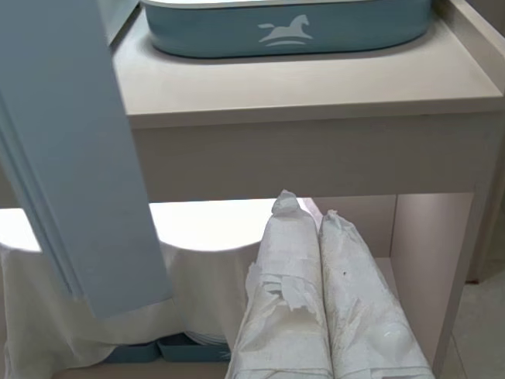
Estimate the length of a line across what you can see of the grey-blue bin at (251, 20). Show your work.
Actual span ≈ 31.3 cm
Endpoints: (147, 20), (429, 20)
Apparent span = 429 − 147 = 282 px
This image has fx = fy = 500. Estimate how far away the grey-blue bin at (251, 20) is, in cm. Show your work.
Distance from the camera = focal length × actual span ÷ apparent span = 500 × 31.3 ÷ 282 = 55.5 cm
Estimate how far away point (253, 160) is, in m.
0.495
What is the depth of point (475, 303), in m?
1.418
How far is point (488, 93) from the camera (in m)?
0.445
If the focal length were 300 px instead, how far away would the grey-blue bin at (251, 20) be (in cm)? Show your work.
Distance from the camera = focal length × actual span ÷ apparent span = 300 × 31.3 ÷ 282 = 33.3 cm
